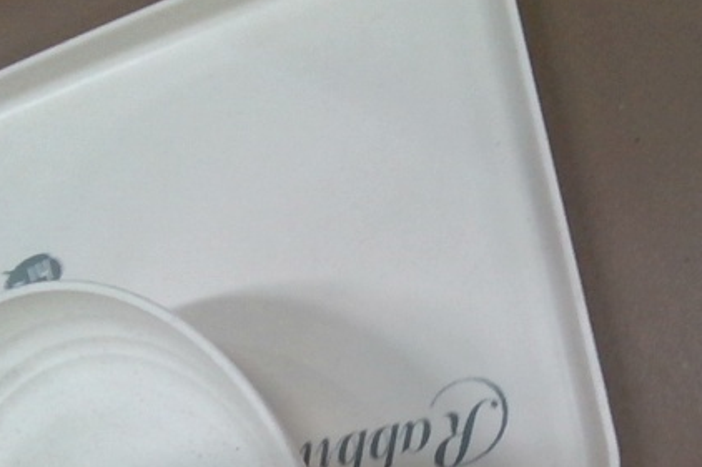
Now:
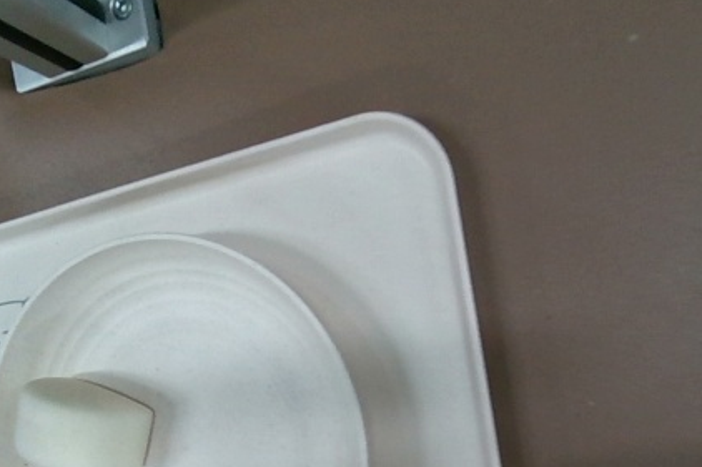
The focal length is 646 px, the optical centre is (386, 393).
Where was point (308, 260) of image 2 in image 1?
[321, 103]
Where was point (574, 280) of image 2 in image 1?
[670, 88]
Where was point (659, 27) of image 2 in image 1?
out of view
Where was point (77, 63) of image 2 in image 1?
out of view
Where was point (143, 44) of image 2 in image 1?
out of view
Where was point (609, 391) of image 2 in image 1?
out of view
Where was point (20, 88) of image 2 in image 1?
out of view
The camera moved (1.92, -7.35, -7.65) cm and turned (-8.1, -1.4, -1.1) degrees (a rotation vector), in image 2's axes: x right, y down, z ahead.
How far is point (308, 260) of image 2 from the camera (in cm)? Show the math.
In image 1: (321, 103)
Lens distortion: small
With the camera's turn undone = (321, 103) rotated by (8.1, 1.4, 1.1) degrees = (339, -15)
Parallax in y = -15 − 260 = -275 px
Pixels from centre = -15 − 393 = -408 px
Depth = (focal length × move down − pixels from centre × move ahead) ÷ parallax = (646 × (-7.35) − (-408) × (-7.65)) ÷ (-275) = (-4748.1 − 3121.2) ÷ (-275) = -7869.3 ÷ (-275) = 28.6 cm
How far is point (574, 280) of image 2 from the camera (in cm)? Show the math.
In image 1: (670, 88)
Lens distortion: small
With the camera's turn undone = (670, 88) rotated by (8.1, 1.4, 1.1) degrees = (721, -31)
Parallax in y = -31 − 280 = -311 px
Pixels from centre = -31 − 393 = -424 px
Depth = (focal length × move down − pixels from centre × move ahead) ÷ parallax = (646 × (-7.35) − (-424) × (-7.65)) ÷ (-311) = (-4748.1 − 3243.6) ÷ (-311) = -7991.7 ÷ (-311) = 25.7 cm
